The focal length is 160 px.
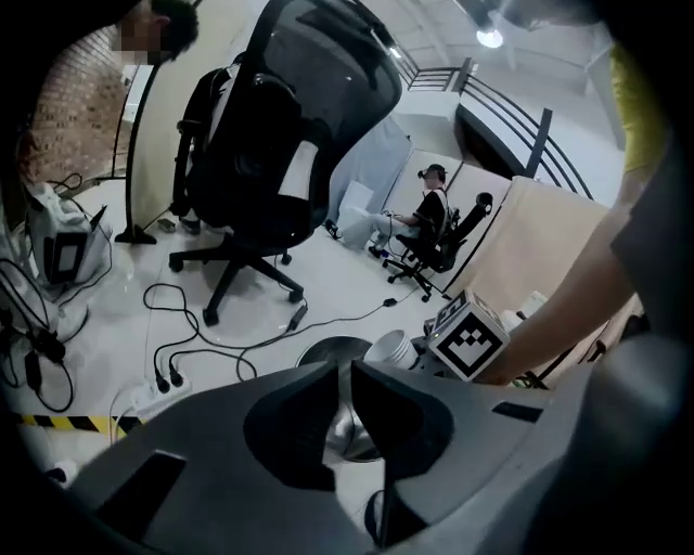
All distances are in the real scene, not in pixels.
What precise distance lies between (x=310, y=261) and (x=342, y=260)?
342mm

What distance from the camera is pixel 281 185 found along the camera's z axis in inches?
14.70

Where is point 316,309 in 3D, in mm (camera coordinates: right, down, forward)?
(-156, 160, 805)

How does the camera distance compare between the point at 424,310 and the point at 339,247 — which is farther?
the point at 339,247

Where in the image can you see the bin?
[324,350]

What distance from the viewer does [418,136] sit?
245.4 cm

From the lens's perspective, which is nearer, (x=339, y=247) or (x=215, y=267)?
(x=215, y=267)

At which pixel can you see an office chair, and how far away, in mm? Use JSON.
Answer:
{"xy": [283, 163], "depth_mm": 352}

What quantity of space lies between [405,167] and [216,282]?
2.91 meters

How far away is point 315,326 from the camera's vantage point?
0.71 m

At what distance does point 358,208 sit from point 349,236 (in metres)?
0.52

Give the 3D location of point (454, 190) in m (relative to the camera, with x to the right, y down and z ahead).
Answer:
(1.480, -1.208, 1.865)

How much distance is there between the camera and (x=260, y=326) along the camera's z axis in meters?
0.59

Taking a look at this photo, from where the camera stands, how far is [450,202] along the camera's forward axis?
1921mm

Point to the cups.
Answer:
(392, 348)

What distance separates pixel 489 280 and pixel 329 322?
1802 millimetres

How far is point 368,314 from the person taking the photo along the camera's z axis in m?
0.95

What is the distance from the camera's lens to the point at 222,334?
48.6 centimetres

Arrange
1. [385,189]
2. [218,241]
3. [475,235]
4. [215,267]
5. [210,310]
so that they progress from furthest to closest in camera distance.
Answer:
[385,189] > [475,235] > [218,241] > [215,267] > [210,310]

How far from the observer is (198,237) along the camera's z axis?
2.737 ft
